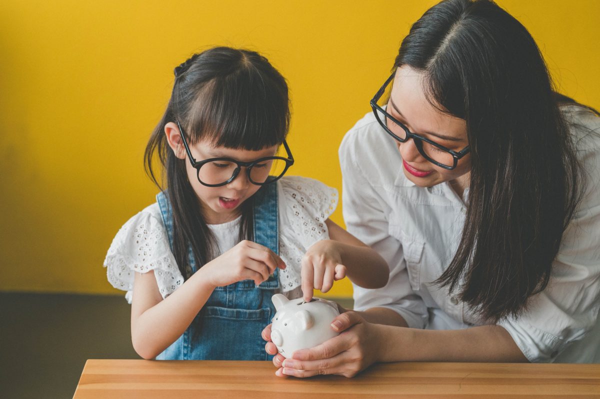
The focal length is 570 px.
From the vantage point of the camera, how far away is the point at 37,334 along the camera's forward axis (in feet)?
7.57

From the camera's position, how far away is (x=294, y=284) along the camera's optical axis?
126cm

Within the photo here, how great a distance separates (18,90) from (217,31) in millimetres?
893

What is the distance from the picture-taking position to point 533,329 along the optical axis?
1.15 meters

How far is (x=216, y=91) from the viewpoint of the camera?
3.67 feet

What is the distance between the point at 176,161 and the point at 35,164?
159 centimetres

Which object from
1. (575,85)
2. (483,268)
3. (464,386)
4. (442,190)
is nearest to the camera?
(464,386)

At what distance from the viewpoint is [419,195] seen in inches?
52.2

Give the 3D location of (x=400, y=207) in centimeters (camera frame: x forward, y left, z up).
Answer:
(134, -23, -2)

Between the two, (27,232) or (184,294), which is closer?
(184,294)

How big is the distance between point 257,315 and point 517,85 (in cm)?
70

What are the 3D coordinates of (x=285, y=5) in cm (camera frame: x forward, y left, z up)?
(242, 6, 82)

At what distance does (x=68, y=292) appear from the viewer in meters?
2.67

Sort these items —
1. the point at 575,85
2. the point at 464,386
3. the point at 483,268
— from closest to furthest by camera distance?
the point at 464,386
the point at 483,268
the point at 575,85

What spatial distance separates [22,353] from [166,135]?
4.71ft

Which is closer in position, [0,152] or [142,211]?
[142,211]

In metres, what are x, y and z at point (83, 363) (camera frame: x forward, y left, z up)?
(2.11, 0.79, -0.60)

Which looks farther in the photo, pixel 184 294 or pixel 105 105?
pixel 105 105

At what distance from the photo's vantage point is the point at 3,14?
2.38 m

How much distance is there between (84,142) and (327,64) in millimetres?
1112

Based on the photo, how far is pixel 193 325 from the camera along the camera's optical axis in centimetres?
121

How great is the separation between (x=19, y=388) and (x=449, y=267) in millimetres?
1598

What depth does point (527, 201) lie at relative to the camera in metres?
1.05
